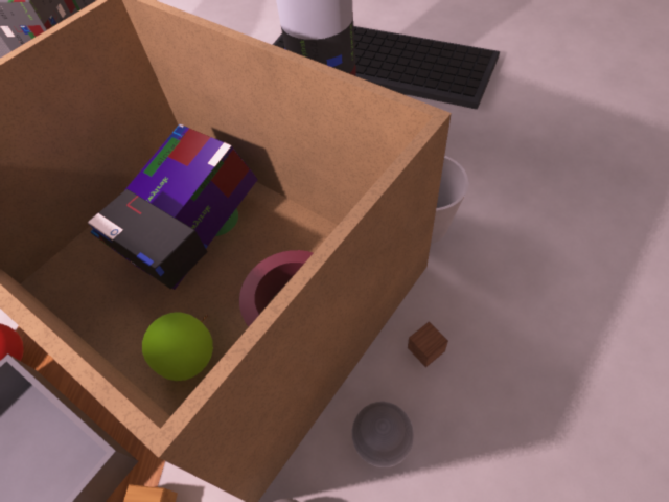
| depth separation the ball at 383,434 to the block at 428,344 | 7cm |
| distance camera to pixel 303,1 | 51cm |
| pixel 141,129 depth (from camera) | 61cm |
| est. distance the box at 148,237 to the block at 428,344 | 28cm |
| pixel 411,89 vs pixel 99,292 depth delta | 15cm |
